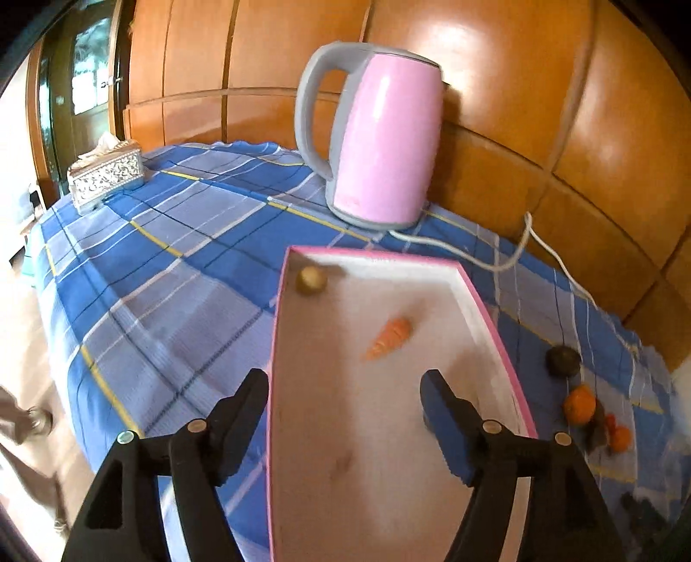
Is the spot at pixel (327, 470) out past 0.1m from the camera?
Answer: Yes.
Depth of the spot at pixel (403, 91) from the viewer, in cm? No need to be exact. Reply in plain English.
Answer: From the lens, the spot at pixel (403, 91) is about 22cm away.
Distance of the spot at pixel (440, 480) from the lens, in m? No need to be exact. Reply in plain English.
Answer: The camera sees the spot at pixel (440, 480) at a depth of 0.14m.
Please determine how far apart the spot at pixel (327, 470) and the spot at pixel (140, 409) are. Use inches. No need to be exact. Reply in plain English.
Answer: The real-world distance between the spot at pixel (327, 470) and the spot at pixel (140, 409) is approximately 6in.
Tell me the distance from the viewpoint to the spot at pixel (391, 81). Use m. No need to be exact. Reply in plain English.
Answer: In this image, the depth of the spot at pixel (391, 81) is roughly 0.21m.
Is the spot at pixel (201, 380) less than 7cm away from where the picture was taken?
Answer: No.
